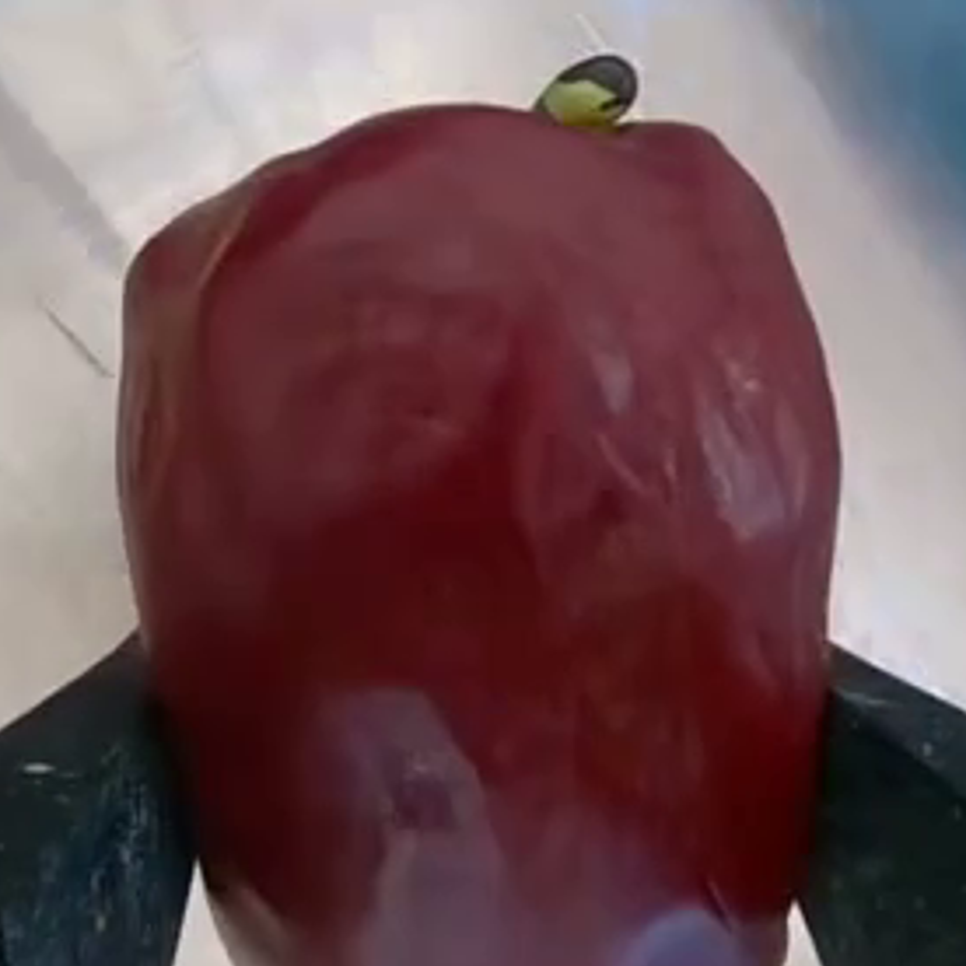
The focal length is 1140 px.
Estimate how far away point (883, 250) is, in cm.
14.7
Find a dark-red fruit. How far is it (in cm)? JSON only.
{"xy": [470, 579], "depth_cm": 7.7}
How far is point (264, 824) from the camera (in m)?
0.085
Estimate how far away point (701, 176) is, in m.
0.087
